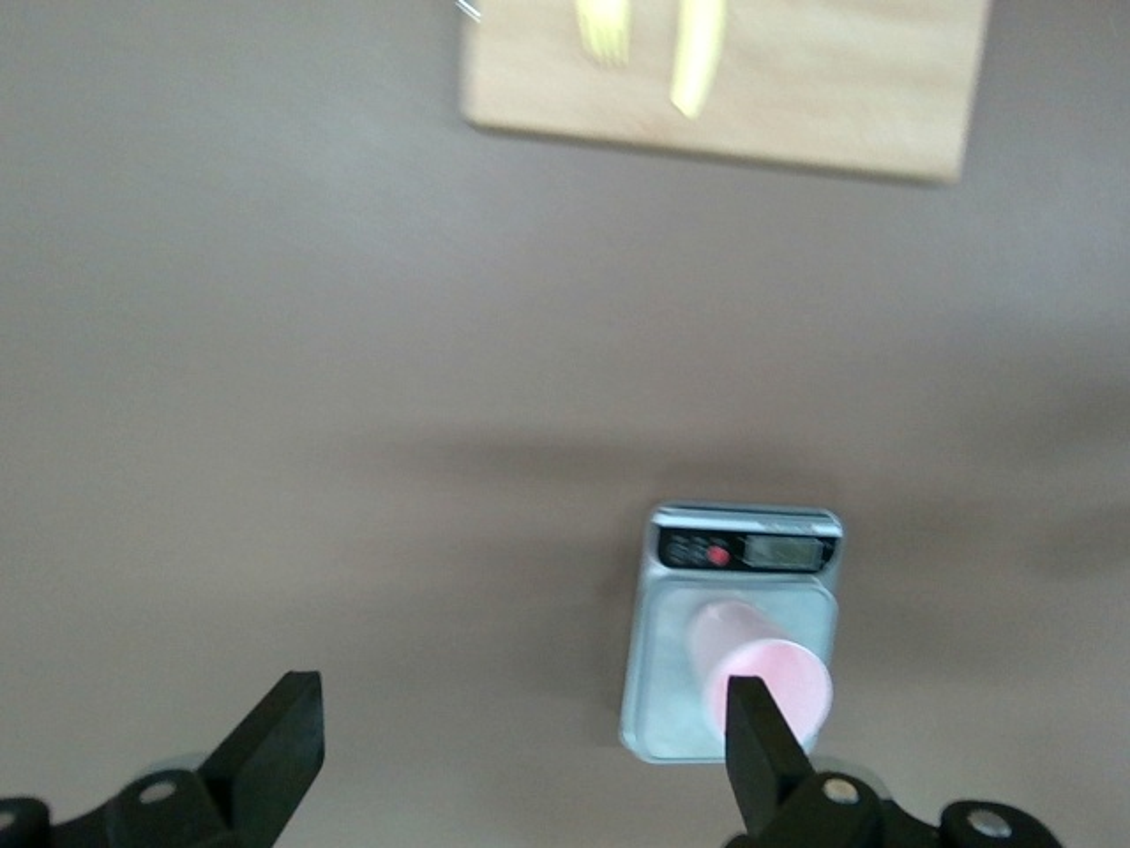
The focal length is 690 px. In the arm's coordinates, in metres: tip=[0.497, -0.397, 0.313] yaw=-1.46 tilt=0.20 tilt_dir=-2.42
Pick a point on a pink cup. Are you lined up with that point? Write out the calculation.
Pink cup: at (735, 643)
Going straight down, the gripper lands at: (501, 409)
Gap right in the image: about 0.139 m
Gap up in the image: about -0.140 m
Image right, in the arm's axes = (cos(yaw), sin(yaw)) = (cos(-1.46), sin(-1.46)) = (0.111, -0.994)
Image up, in the arm's axes = (-sin(yaw), cos(yaw)) = (0.994, 0.111)
Move = gap right * image right + gap up * image up = 0.139 * (0.111, -0.994) + (-0.140) * (0.994, 0.111) = (-0.124, -0.154) m
Goal = tip + move = (0.497, -0.397) + (-0.124, -0.154) = (0.373, -0.551) m
Length of the move = sqrt((-0.124)^2 + (-0.154)^2) = 0.198 m
Lined up (within 0.02 m)? 0.198 >= 0.02, so no
